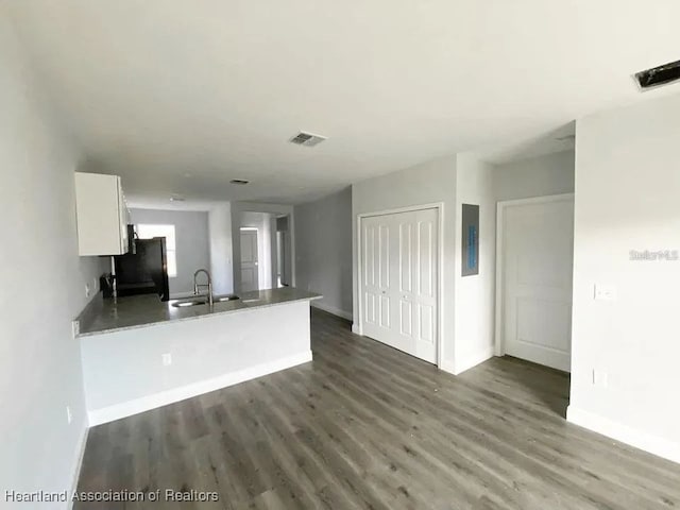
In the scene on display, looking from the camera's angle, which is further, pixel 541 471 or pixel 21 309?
pixel 541 471

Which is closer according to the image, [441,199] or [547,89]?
[547,89]

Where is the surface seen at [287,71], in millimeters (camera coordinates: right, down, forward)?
(-304, -1060, 1707)

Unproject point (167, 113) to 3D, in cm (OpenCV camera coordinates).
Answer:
(-127, -104, 217)

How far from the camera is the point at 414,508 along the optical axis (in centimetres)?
176

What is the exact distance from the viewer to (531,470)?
204 cm

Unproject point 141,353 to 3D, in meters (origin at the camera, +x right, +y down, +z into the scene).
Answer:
(-1.88, 0.93, 2.80)

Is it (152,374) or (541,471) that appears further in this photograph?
(152,374)

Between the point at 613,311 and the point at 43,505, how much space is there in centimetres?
371

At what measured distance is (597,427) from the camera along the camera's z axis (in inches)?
95.1

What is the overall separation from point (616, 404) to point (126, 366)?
13.7 ft

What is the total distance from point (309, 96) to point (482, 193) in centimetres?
267

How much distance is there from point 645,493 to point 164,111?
408 centimetres

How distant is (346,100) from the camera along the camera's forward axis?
205cm

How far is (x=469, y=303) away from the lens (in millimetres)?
3627

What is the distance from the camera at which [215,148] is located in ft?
9.75

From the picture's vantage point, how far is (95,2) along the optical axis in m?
1.19

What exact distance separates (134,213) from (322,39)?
825 centimetres

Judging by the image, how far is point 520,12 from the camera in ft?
4.26

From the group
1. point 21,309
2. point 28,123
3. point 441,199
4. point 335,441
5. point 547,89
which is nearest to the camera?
point 21,309

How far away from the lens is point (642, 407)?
2215mm

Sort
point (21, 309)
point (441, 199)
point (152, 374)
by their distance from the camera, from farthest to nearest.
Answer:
point (441, 199) → point (152, 374) → point (21, 309)

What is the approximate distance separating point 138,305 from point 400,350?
334cm
